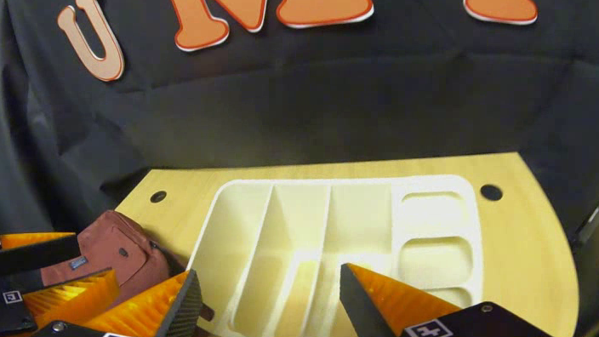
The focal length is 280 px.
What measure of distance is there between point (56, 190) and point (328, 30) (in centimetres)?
97.9

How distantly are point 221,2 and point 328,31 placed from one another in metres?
0.190

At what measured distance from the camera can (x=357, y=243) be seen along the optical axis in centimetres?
42.1

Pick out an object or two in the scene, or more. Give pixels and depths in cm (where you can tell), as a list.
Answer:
- white bookshelf (340,246): 42.7 cm
- schoolbag (111,248)
- light wooden table (527,246)

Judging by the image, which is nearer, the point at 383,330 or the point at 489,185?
the point at 383,330

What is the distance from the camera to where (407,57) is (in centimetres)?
41.1

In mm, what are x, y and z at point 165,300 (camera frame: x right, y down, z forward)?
(-57, 69, 99)

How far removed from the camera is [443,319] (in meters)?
0.075

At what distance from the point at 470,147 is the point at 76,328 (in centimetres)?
70.4

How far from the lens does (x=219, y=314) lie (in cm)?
35.3

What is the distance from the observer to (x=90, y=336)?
0.175ft

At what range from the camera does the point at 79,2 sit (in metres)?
0.362

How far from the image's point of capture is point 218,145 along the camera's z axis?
0.657 meters

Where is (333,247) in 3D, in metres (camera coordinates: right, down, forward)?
(0.059, 0.145, 0.426)

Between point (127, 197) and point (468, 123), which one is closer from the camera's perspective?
point (468, 123)

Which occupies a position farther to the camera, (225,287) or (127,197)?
(127,197)

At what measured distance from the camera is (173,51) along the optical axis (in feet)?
1.506

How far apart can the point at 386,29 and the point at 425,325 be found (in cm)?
44.8
